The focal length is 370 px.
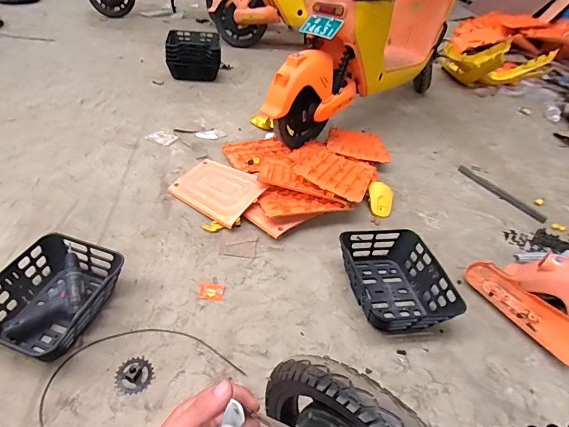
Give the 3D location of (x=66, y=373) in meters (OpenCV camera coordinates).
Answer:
(-0.517, 0.380, 0.823)

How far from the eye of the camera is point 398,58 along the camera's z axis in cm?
211.7

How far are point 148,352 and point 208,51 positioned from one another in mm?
1750

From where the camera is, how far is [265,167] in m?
1.449

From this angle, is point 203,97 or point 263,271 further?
point 203,97

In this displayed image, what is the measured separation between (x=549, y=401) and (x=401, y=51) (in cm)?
176.0

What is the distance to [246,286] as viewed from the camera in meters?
1.092

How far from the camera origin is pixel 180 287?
1051 millimetres

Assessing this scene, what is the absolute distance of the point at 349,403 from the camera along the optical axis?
1.648 feet

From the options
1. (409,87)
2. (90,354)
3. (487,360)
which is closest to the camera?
(90,354)

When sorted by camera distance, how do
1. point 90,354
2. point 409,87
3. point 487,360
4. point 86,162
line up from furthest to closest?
1. point 409,87
2. point 86,162
3. point 487,360
4. point 90,354

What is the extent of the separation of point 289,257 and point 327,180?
0.339 meters

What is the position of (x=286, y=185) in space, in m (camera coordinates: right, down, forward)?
(0.002, -0.105, 1.353)

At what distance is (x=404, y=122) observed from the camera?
6.742 ft

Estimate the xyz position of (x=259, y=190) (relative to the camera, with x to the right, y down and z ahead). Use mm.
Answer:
(-96, -85, 1348)

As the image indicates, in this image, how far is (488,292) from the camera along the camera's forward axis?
1.218 meters

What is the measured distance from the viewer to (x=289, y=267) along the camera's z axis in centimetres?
117.7

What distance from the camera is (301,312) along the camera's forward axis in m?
1.056

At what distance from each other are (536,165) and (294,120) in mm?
1270

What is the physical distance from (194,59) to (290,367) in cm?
193.8

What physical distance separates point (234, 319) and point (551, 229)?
131.6 cm

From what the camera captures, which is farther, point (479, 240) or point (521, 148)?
point (521, 148)

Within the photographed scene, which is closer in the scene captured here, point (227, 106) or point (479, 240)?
point (479, 240)
